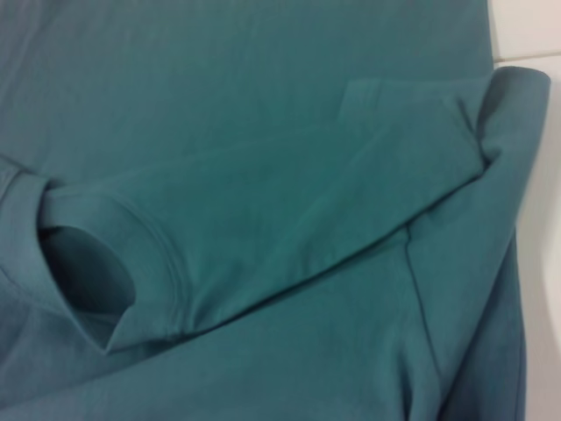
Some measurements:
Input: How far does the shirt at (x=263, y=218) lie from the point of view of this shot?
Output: About 276 mm
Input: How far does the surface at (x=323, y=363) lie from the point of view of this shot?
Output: About 224 mm
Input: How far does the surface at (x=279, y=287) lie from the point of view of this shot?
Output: About 251 mm
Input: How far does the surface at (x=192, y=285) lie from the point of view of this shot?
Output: About 267 mm
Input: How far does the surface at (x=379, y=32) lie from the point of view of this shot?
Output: About 325 mm
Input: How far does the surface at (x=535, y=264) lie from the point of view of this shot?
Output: About 226 mm
